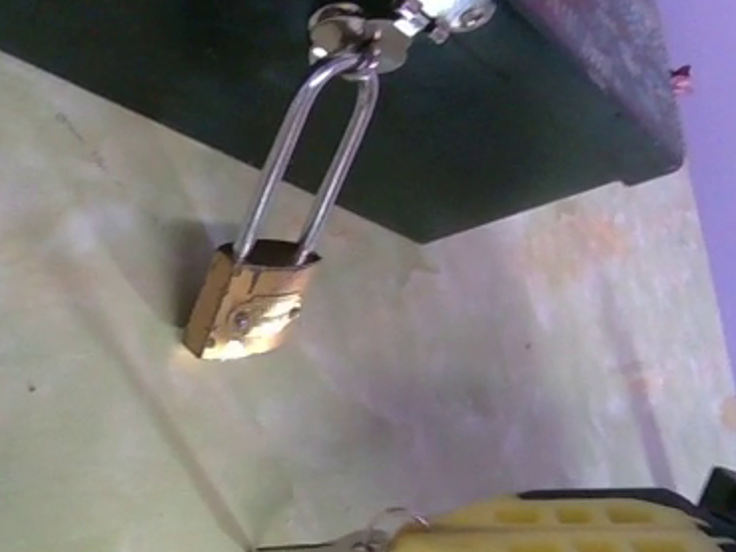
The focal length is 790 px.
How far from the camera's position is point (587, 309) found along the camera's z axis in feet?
1.313

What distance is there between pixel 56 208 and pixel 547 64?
0.362 ft

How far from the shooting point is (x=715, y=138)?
28.13 inches

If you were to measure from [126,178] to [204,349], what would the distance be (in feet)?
0.145

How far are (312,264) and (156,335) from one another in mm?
40

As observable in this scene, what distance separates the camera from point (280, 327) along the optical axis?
0.611ft

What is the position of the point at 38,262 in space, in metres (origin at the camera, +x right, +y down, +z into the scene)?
(-0.067, -0.003, 0.153)

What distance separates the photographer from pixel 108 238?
0.169 m

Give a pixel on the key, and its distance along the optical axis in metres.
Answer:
(326, 547), 0.196 metres

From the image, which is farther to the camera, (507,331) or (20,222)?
(507,331)

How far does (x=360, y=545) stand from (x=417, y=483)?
6.2cm

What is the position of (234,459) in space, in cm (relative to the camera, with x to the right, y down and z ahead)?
(-3.2, 4.4, 18.3)

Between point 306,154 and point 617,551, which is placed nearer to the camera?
point 617,551

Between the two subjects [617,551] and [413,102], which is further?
[413,102]

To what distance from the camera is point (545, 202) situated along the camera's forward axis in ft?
0.828

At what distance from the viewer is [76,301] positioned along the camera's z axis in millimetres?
158

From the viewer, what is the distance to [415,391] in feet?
0.840

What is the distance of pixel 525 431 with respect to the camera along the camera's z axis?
31.3cm
